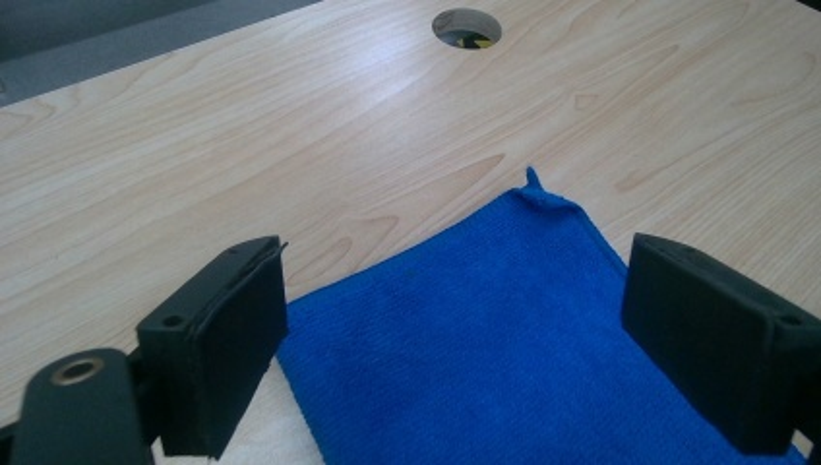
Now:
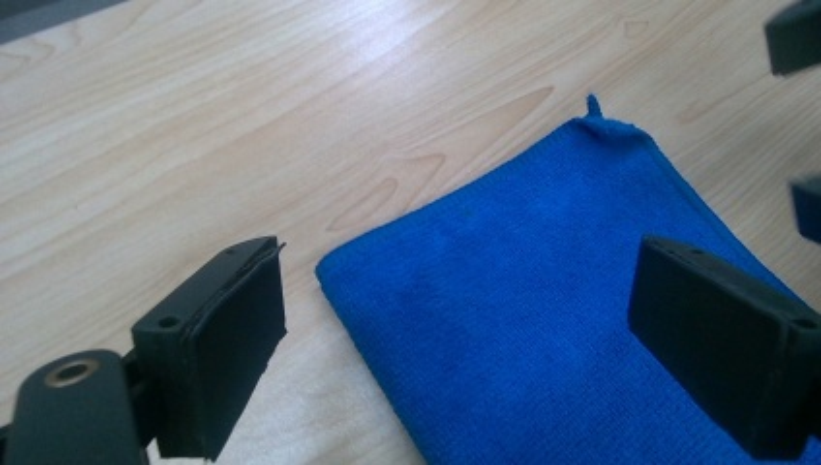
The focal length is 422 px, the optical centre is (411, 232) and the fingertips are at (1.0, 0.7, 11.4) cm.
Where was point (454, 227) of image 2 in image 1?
[395, 287]
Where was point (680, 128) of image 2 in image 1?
[618, 196]
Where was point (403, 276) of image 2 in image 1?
[343, 333]
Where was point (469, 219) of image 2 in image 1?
[411, 280]
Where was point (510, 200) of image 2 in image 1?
[451, 262]
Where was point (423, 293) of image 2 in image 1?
[360, 349]
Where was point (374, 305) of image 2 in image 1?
[312, 360]
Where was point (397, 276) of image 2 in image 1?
[337, 333]
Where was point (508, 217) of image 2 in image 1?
[448, 279]
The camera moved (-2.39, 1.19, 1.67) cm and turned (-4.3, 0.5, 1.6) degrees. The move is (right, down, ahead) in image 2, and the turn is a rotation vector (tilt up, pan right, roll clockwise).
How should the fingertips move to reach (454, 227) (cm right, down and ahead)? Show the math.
Match in image 1: (395, 287)
Lens distortion: small
Corrected for the turn = (395, 287) rotated by (4.3, -0.5, -1.6) degrees = (393, 256)
Shift in x = 393 - 454 = -61 px
Pixels from centre = 393 - 411 = -18 px
Depth = (focal length × move right - pixels from centre × move ahead) / shift = (422 × (-2.39) - (-18) × 1.67) / (-61) = (-1008.58 - (-30.06)) / (-61) = -978.52 / (-61) = 16.0 cm
Right of the camera = (x - centre x) × depth / focal length = (454 - 411) × 16.0 / 422 = 1.6 cm
Down from the camera = (y - centre y) × depth / focal length = (227 - 232) × 16.0 / 422 = -0.2 cm
From the fingertips = (right, down, depth) - fingertips = (1.6, -0.2, 16.0) - (1.0, 0.7, 11.4) = (0.6, -0.9, 4.6) cm
Would the fingertips close on that exact spot? no
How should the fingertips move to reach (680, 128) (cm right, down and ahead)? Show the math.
Match in image 1: (618, 196)
Lens distortion: small
Corrected for the turn = (618, 196) rotated by (4.3, -0.5, -1.6) degrees = (614, 158)
Shift in x = 614 - 680 = -66 px
Pixels from centre = 614 - 411 = 203 px
Depth = (focal length × move right - pixels from centre × move ahead) / shift = (422 × (-2.39) - 203 × 1.67) / (-66) = (-1008.58 - 339.01) / (-66) = -1347.59 / (-66) = 20.4 cm
Right of the camera = (x - centre x) × depth / focal length = (680 - 411) × 20.4 / 422 = 13.0 cm
Down from the camera = (y - centre y) × depth / focal length = (128 - 232) × 20.4 / 422 = -5.0 cm
From the fingertips = (right, down, depth) - fingertips = (13.0, -5.0, 20.4) - (1.0, 0.7, 11.4) = (12.0, -5.7, 9.0) cm
Would the fingertips close on that exact spot? no
